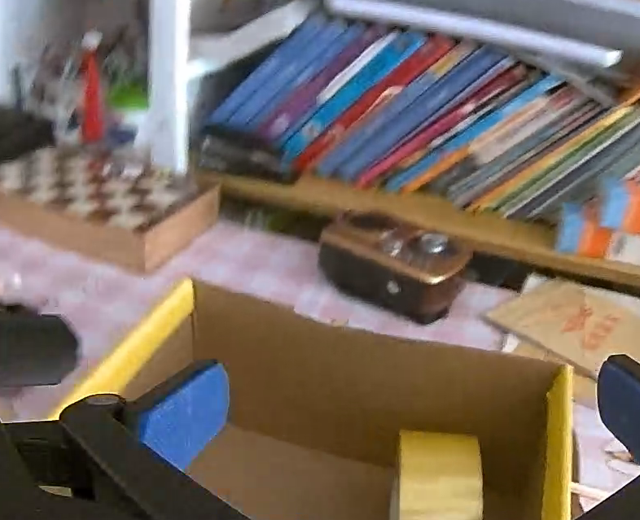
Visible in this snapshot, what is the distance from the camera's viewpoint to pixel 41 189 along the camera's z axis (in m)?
0.644

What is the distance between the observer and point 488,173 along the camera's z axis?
2.185 ft

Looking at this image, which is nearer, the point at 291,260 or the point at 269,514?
the point at 269,514

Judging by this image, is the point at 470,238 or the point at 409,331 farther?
the point at 470,238

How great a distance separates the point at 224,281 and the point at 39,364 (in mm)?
457

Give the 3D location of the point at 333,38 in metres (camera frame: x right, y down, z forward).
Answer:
(0.011, -0.252, 0.664)

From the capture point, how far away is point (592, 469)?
15.39 inches

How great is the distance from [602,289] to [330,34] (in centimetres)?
41.8

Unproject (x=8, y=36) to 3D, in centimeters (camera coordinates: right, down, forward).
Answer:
(-53.1, -35.3, 86.7)

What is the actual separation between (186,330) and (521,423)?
8.45 inches

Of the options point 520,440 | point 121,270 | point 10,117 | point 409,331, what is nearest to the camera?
point 520,440

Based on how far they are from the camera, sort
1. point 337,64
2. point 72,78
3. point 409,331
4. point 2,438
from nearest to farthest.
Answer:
1. point 2,438
2. point 409,331
3. point 337,64
4. point 72,78

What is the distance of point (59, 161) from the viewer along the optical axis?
0.714 m

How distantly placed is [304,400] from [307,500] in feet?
0.220

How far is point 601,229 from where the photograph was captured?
58.5 centimetres

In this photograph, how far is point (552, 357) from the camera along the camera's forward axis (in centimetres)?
50.3

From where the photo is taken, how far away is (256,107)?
2.408 feet

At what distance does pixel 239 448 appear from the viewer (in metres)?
0.412

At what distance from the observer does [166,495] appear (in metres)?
0.068

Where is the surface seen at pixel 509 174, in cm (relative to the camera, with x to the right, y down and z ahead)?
(21.1, -9.6, 65.4)

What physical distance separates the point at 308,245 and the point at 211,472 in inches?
13.16

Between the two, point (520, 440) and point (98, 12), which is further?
point (98, 12)

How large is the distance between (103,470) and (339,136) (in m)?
0.658
